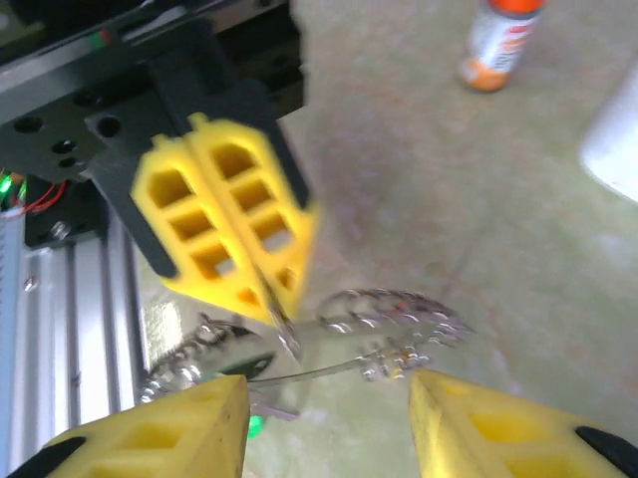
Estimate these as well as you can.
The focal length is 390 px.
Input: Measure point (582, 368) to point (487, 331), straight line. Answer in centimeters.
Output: Roughly 7.2 centimeters in a straight line.
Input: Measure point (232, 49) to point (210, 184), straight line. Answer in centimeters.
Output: Roughly 5.3 centimeters in a straight line.
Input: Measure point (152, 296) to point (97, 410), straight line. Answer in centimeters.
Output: Roughly 9.2 centimeters in a straight line.
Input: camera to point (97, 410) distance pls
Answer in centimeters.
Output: Maybe 28.7 centimeters.
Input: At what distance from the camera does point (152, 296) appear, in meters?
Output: Looks like 0.323 meters.
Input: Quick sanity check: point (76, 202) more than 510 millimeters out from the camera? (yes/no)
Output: no
